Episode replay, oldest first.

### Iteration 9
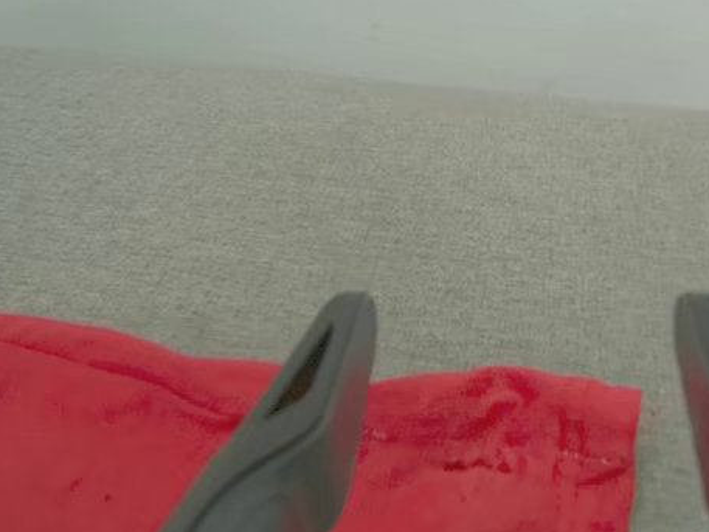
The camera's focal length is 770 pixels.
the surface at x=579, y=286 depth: 23.2 centimeters.
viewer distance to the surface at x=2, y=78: 39.1 centimeters.

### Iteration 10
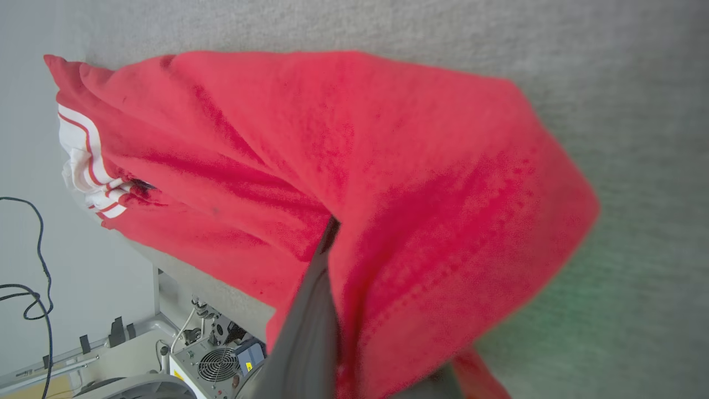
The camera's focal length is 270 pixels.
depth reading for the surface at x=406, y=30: 9.4 centimeters.

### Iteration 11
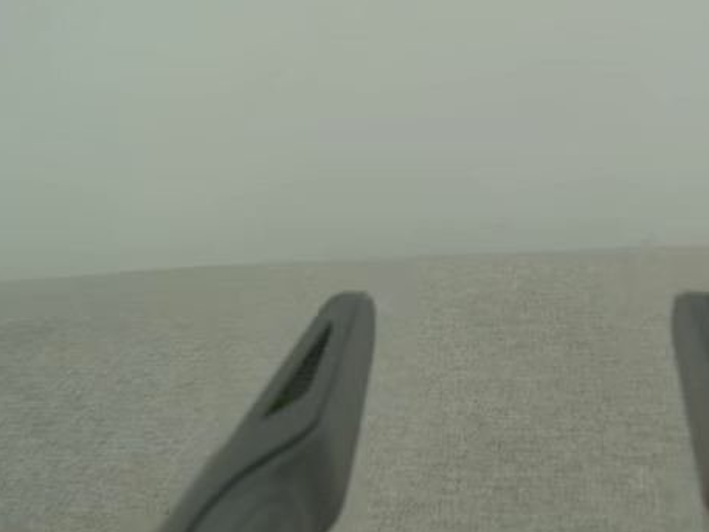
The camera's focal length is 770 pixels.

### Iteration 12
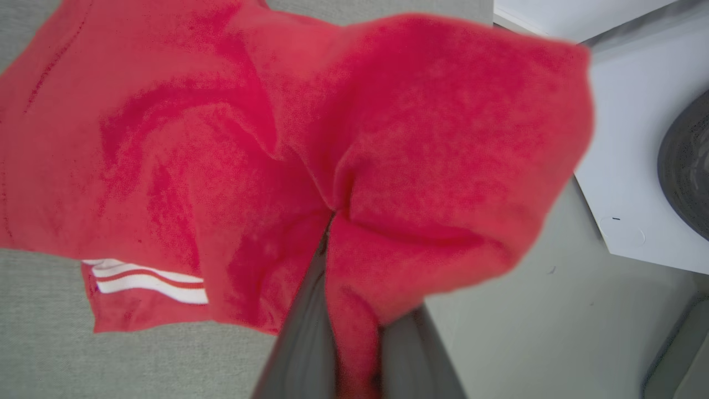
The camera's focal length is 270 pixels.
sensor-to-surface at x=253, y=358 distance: 17.4 centimeters.
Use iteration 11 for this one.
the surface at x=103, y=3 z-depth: 70.4 centimeters.
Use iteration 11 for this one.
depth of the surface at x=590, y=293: 39.8 centimeters.
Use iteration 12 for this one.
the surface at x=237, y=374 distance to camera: 17.2 centimeters.
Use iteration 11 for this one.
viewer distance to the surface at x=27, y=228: 85.0 centimeters.
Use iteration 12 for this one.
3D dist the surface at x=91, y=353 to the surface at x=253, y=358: 8.9 centimeters.
